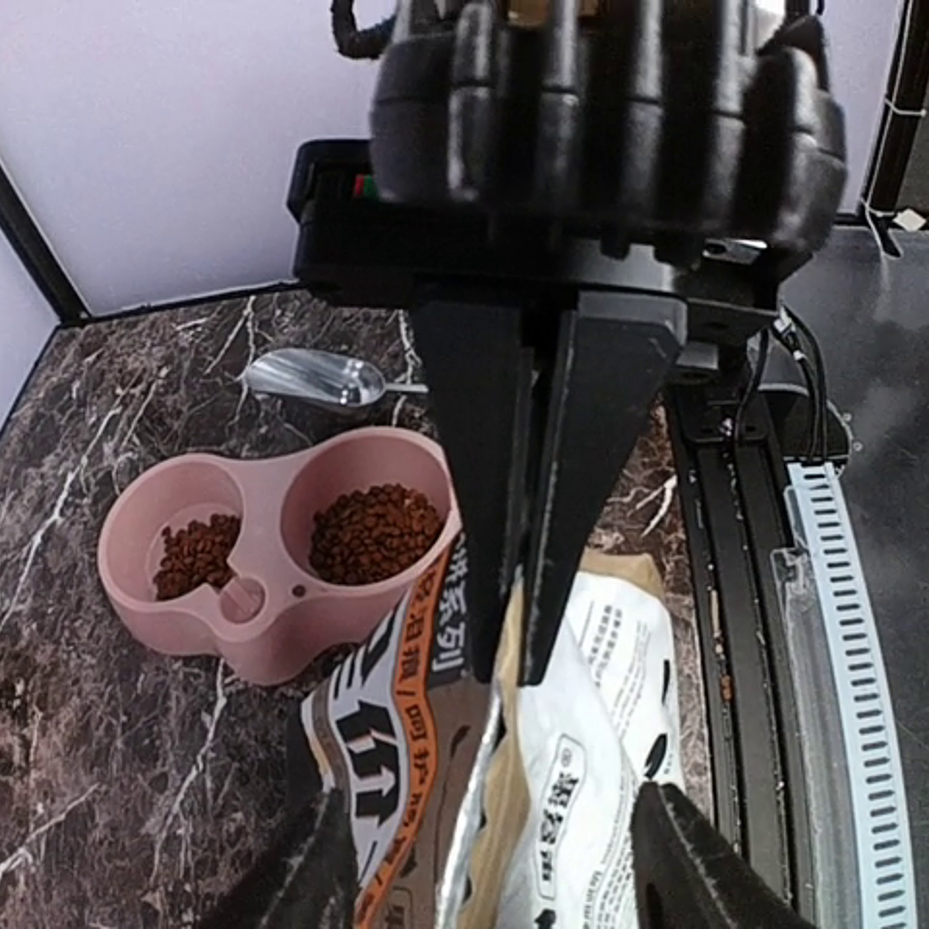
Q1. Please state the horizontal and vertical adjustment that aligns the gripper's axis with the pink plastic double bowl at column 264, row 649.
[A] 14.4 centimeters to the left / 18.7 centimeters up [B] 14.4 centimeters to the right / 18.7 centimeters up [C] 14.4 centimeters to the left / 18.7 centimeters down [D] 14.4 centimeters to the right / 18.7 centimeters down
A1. C

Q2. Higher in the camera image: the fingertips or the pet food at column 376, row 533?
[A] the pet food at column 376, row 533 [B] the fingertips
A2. A

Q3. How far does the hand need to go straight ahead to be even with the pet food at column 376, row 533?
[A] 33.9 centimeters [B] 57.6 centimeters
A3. A

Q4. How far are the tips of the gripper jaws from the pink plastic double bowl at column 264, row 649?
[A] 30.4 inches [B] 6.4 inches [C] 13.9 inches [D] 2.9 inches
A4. C

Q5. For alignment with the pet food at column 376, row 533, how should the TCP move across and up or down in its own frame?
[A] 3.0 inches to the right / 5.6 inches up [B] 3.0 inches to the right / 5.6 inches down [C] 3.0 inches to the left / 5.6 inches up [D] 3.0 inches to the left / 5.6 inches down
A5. D

